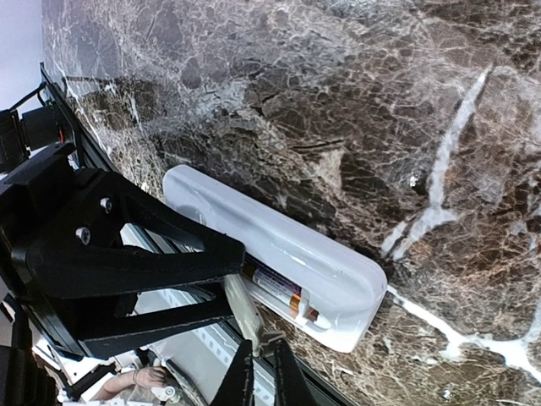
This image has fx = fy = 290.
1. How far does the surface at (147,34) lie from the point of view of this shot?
roughly 14.4 cm
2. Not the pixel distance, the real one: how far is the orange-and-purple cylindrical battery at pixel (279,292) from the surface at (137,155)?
roughly 15.9 cm
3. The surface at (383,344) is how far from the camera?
roughly 11.6 cm
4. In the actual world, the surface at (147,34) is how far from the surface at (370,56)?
roughly 13.5 cm
